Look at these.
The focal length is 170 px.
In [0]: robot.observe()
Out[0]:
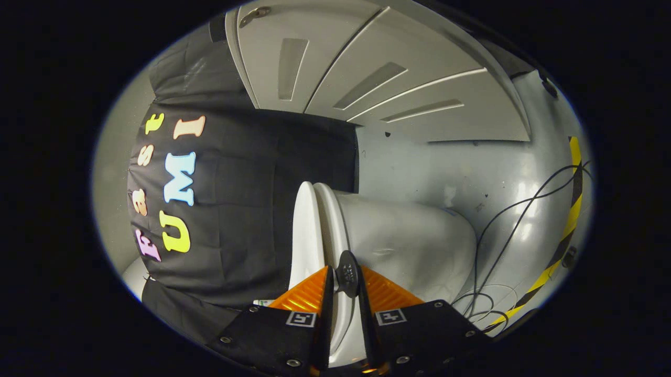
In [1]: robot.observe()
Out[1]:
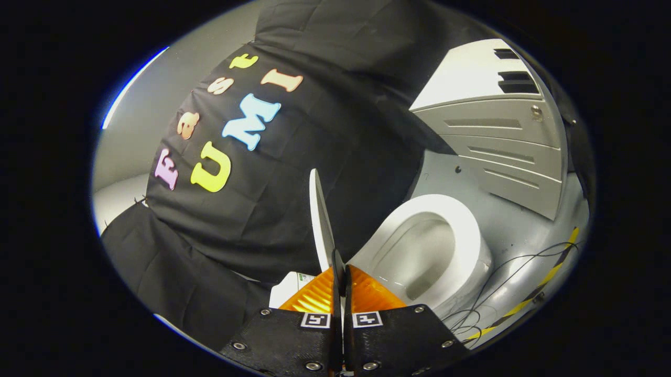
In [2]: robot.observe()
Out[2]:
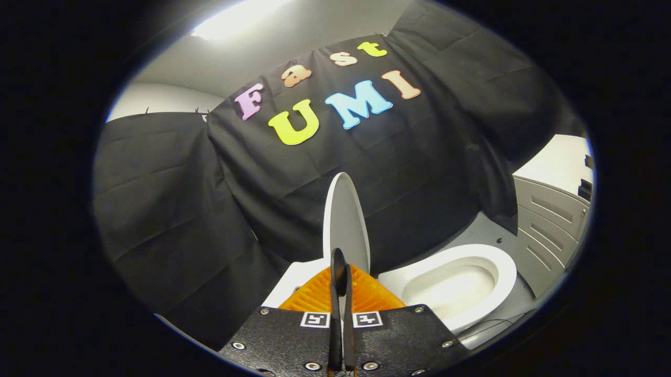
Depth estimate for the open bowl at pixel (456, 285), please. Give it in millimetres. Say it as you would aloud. Three hundred twenty-three millimetres.
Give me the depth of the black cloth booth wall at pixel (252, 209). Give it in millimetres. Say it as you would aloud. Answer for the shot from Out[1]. Nine hundred forty-nine millimetres.
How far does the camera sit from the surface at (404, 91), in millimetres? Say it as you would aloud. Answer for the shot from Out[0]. Two hundred eight millimetres.
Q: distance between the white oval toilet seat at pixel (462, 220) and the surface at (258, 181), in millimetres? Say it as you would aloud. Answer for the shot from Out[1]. One thousand four millimetres.
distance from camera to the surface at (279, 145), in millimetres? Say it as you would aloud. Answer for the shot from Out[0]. One thousand one millimetres.
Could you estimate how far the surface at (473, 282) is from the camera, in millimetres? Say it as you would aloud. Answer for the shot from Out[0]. Three hundred forty-seven millimetres.
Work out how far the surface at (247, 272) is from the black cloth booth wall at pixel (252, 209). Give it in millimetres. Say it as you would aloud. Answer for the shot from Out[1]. Five hundred thirty-two millimetres.
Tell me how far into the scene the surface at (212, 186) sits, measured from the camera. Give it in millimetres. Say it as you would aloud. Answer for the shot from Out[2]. Eight hundred eighty-nine millimetres.
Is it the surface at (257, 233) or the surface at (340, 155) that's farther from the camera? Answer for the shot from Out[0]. The surface at (340, 155).
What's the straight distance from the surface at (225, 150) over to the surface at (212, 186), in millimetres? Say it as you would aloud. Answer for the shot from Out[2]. Two hundred ninety-seven millimetres.
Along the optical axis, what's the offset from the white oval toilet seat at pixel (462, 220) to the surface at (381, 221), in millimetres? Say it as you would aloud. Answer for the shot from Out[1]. Nine hundred twenty-one millimetres.
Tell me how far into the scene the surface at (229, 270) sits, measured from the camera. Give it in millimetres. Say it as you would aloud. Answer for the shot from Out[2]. Seven hundred forty-six millimetres.
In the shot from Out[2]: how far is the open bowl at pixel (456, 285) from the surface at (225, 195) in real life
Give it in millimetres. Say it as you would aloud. One thousand two hundred ninety-one millimetres.
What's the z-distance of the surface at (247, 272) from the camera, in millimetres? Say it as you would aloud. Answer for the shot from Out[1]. Nine hundred fifty-seven millimetres.
